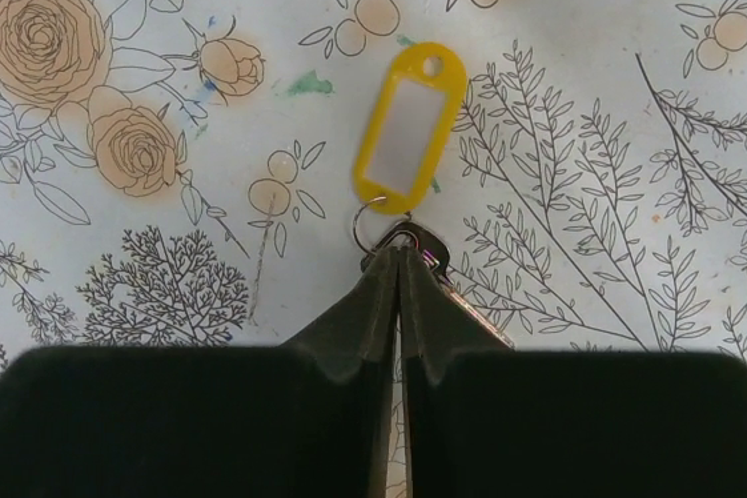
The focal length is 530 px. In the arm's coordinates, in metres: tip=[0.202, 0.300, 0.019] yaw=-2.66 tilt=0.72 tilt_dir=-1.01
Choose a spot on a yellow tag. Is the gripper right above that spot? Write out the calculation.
Yellow tag: pixel (421, 97)
Spot straight below the gripper: (399, 255)
Error right in the picture ≈ 0.006 m
Error up in the picture ≈ 0.046 m
Picture right, in the arm's axes = (cos(yaw), sin(yaw)) = (cos(-2.66), sin(-2.66)) = (-0.886, -0.463)
Picture up, in the arm's axes = (-sin(yaw), cos(yaw)) = (0.463, -0.886)
Move = error right · picture right + error up · picture up = 0.006 · (-0.886, -0.463) + 0.046 · (0.463, -0.886) = (0.016, -0.044) m
Goal = tip + move = (0.202, 0.300) + (0.016, -0.044) = (0.218, 0.256) m
Distance to move = √(0.016² + (-0.044)²) = 0.047 m
Lined up (within 0.02 m)? 0.047 ≥ 0.02, so no
